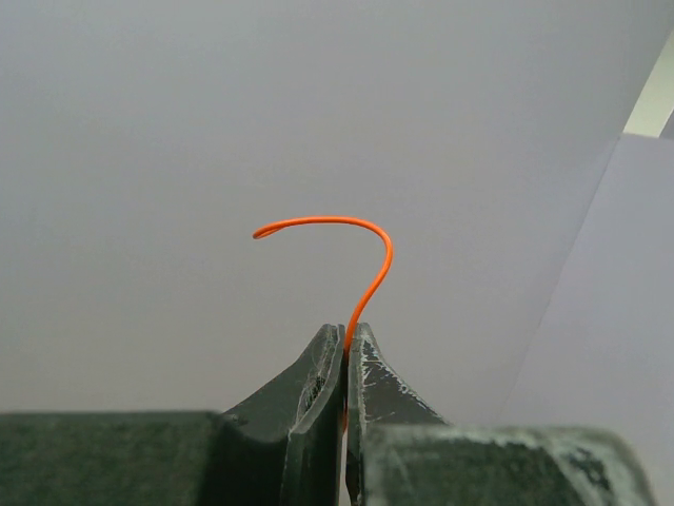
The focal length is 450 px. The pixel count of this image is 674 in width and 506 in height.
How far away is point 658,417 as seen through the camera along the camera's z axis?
0.661m

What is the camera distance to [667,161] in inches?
28.52

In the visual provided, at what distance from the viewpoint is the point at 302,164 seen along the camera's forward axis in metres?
0.584

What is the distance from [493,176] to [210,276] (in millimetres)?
454

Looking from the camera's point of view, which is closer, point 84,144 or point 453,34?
point 84,144

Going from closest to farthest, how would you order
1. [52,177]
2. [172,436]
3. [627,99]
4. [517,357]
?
[172,436], [52,177], [627,99], [517,357]

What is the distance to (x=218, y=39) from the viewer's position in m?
0.505

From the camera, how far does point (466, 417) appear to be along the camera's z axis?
2.888 ft

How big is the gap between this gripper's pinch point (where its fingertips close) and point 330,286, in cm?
51.1

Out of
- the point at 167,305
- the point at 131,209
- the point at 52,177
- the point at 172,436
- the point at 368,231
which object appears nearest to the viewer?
the point at 172,436

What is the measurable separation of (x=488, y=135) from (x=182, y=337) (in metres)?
0.525

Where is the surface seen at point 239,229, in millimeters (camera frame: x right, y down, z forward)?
(-121, -30, 580)

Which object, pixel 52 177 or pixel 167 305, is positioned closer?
pixel 52 177

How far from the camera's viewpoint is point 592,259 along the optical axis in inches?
31.88

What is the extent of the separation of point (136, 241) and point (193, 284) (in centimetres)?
8.4

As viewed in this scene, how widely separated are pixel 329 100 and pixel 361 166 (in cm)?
9.6

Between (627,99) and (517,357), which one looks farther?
(517,357)

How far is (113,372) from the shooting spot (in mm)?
584

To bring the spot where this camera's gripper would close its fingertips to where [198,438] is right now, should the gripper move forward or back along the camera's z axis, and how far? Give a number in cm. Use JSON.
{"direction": "back", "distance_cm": 11.5}

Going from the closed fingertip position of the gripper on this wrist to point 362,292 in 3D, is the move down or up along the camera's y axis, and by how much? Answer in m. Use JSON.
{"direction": "down", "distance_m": 0.033}

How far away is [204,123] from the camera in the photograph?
52.7 cm

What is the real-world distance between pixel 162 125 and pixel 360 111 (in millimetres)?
239

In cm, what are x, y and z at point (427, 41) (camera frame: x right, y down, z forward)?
(12.0, -28.0, 59.3)

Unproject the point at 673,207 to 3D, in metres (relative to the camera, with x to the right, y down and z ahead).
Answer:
(0.555, -0.076, 0.700)

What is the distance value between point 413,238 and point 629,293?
1.312ft

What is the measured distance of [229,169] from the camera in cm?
55.3

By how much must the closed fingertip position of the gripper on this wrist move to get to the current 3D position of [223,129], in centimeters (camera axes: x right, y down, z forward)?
(-13.4, -16.9, 38.7)
